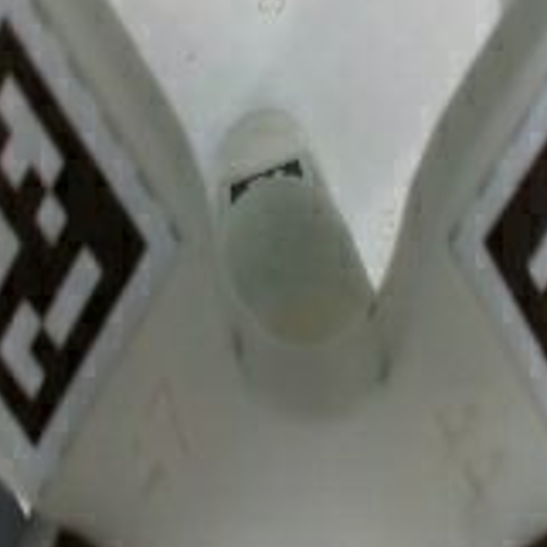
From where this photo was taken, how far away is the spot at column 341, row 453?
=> approx. 7 centimeters
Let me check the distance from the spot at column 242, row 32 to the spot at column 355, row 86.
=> approx. 4 centimeters
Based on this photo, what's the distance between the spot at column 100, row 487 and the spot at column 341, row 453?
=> approx. 3 centimeters
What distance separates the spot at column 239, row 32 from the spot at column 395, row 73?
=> approx. 5 centimeters
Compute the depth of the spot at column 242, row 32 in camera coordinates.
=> approx. 17 centimeters
